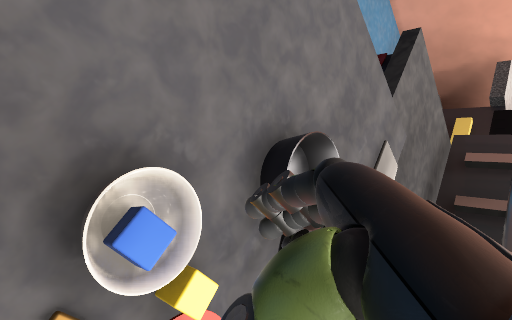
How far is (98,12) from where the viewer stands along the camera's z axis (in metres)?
0.314

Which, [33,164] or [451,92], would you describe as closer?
[33,164]

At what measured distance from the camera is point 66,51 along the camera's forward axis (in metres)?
0.296

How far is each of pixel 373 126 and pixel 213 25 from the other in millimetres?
490

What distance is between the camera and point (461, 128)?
8.606ft

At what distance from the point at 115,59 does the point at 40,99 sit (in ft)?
0.263

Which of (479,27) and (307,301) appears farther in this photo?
(479,27)

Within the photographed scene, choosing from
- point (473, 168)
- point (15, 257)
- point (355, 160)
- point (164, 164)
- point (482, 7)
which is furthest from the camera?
point (482, 7)

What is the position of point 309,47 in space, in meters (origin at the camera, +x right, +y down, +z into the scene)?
(0.093, -0.195, 0.567)

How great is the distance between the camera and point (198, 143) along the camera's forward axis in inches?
15.98

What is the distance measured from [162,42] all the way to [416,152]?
994 mm

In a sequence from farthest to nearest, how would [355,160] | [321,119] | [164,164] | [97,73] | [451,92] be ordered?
1. [451,92]
2. [355,160]
3. [321,119]
4. [164,164]
5. [97,73]

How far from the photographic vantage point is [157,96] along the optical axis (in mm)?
363

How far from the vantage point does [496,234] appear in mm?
1057

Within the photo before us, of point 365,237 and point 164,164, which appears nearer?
point 365,237

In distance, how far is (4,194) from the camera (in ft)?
0.879

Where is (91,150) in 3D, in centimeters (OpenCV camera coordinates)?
(-15.8, -0.9, 31.5)

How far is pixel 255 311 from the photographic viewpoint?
0.094 m

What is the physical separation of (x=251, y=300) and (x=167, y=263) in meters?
0.265

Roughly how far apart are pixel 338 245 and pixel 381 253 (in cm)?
1.3

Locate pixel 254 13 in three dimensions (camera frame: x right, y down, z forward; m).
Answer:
(-0.002, -0.209, 0.467)

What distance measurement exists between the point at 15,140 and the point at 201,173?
0.638 feet

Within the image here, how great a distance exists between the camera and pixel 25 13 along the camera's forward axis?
273 millimetres
